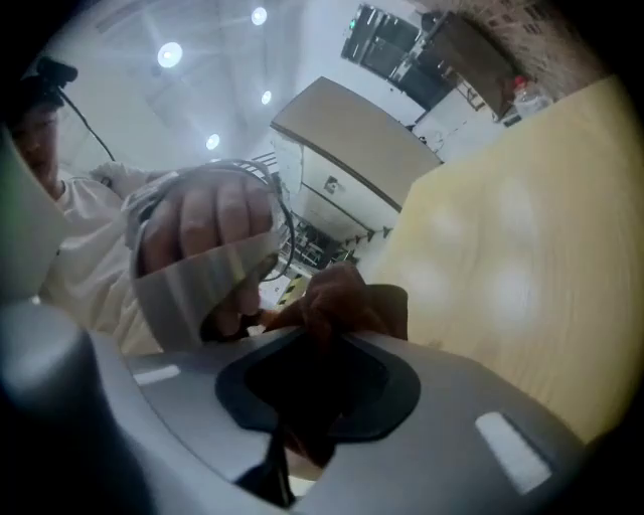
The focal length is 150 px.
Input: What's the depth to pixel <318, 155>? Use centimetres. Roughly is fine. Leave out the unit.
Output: 134
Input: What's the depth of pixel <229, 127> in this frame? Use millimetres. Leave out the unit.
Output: 3848
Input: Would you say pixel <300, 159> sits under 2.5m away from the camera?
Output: yes
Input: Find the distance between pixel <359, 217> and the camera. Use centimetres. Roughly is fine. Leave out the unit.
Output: 213
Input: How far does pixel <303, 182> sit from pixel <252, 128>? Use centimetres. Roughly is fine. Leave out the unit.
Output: 440
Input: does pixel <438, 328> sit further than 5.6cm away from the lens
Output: yes
